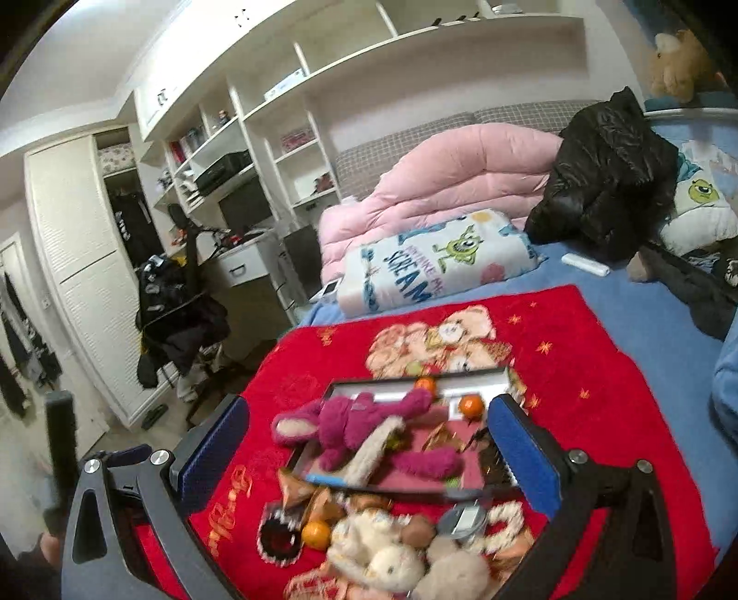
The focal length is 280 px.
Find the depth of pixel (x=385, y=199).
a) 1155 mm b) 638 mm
a
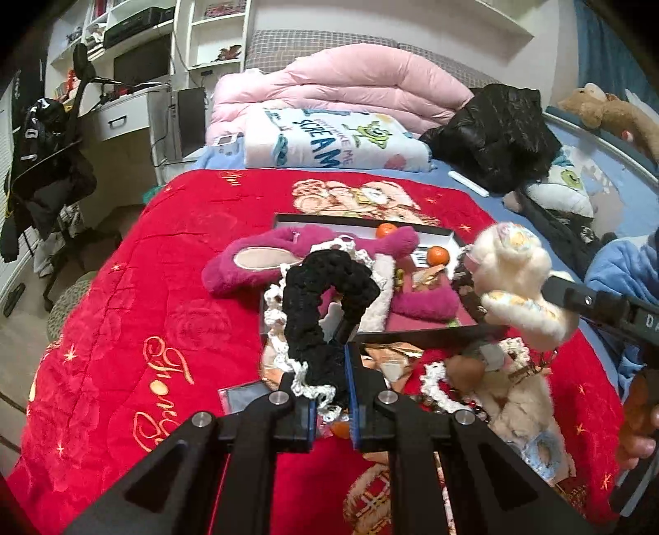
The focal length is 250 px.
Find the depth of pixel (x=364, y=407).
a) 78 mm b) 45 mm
a
